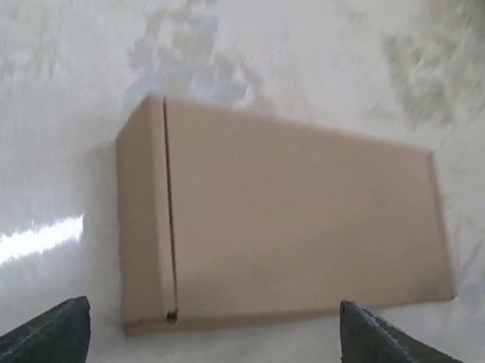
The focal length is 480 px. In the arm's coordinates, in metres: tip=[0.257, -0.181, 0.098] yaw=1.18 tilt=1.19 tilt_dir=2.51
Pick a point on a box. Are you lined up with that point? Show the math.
Box: at (257, 218)
Going straight down, the gripper lands at: (158, 322)
Offset right in the image: about 0.040 m
Offset up in the image: about 0.047 m
Image right, in the arm's axes = (cos(yaw), sin(yaw)) = (cos(1.18), sin(1.18)) = (0.381, 0.925)
Image up, in the arm's axes = (-sin(yaw), cos(yaw)) = (-0.925, 0.381)
Move = offset right * image right + offset up * image up = 0.040 * (0.381, 0.925) + 0.047 * (-0.925, 0.381) = (-0.028, 0.055) m
New position = tip + move = (0.257, -0.181) + (-0.028, 0.055) = (0.229, -0.126) m
Distance to move = sqrt((-0.028)^2 + 0.055^2) = 0.062 m
Lined up (within 0.02 m)? 0.062 >= 0.02, so no
